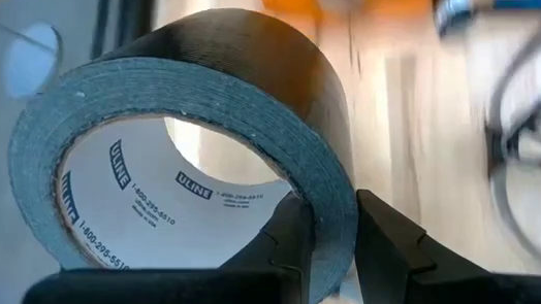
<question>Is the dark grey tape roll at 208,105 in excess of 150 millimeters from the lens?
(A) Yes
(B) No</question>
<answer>(B)</answer>
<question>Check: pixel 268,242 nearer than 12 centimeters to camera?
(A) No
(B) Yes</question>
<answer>(B)</answer>
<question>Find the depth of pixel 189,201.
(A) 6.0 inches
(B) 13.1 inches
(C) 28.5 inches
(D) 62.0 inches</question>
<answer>(A)</answer>
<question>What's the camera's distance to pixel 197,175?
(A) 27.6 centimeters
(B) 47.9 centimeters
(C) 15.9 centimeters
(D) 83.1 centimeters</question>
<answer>(C)</answer>
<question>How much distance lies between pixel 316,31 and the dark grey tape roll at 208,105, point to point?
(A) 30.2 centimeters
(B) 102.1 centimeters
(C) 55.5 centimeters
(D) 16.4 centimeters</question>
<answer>(D)</answer>
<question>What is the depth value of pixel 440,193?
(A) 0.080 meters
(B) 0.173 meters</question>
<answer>(B)</answer>
